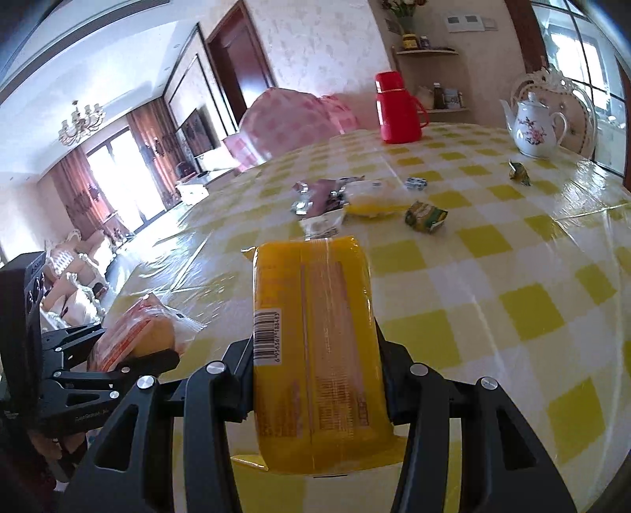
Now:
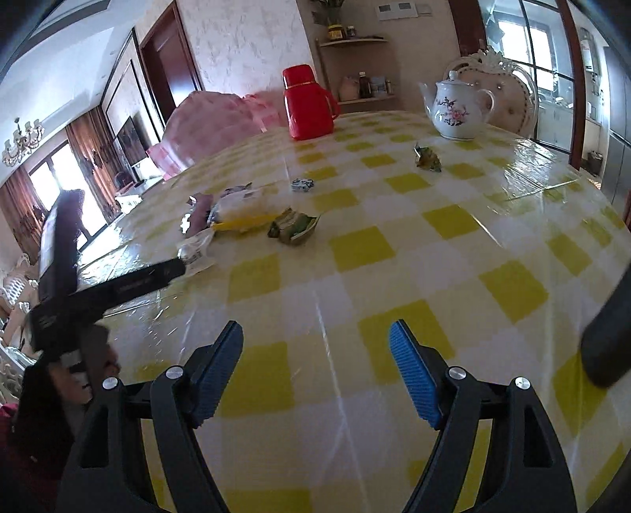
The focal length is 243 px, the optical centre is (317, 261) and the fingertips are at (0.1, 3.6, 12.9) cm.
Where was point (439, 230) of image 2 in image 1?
[539, 233]
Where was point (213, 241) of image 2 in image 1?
[344, 222]
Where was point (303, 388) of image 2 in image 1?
[465, 346]
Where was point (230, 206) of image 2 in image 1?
[360, 192]
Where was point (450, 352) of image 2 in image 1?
[562, 322]
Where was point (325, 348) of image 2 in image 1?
[480, 315]
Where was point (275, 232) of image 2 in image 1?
[411, 219]
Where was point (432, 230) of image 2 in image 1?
[534, 233]
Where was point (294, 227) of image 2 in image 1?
[427, 217]
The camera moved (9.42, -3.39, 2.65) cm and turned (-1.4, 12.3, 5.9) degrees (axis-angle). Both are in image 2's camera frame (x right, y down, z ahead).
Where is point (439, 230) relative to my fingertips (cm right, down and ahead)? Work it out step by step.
In image 1: (539, 233)
Lens distortion: too large to triangulate
Depth ~ 23.3 cm
Right of the camera ~ 13.0 cm
Down from the camera ~ -3.3 cm
Offset = (right, down, depth) - fingertips = (13.0, -3.3, 23.3) - (0.1, 3.6, 12.9) = (12.9, -6.9, 10.4) cm
Would the fingertips close on that exact spot? no
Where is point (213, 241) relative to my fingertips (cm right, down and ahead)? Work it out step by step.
In image 1: (344, 222)
Lens distortion: too large to triangulate
Depth ~ 31.8 cm
Right of the camera ~ -14.5 cm
Down from the camera ~ -2.8 cm
Offset = (right, down, depth) - fingertips = (-14.5, -2.8, 31.8) - (0.1, 3.6, 12.9) = (-14.6, -6.4, 18.9) cm
Would the fingertips close on that exact spot? no
